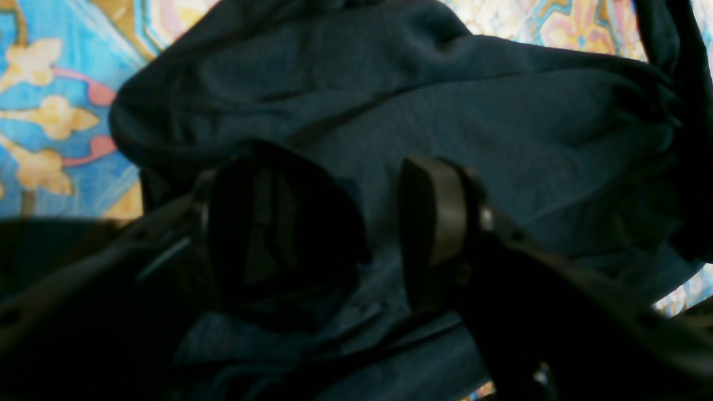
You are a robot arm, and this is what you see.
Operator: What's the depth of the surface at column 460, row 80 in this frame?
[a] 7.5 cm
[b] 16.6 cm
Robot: [b] 16.6 cm
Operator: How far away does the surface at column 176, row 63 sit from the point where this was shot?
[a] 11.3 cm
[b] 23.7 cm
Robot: [a] 11.3 cm
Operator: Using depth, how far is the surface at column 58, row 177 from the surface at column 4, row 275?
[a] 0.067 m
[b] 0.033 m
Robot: [b] 0.033 m
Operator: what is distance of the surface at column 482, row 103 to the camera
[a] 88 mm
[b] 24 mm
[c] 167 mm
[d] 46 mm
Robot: [c] 167 mm
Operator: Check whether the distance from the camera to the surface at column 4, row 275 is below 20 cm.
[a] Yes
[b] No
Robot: [a] Yes
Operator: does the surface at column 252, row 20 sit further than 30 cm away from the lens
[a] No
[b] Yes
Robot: [a] No
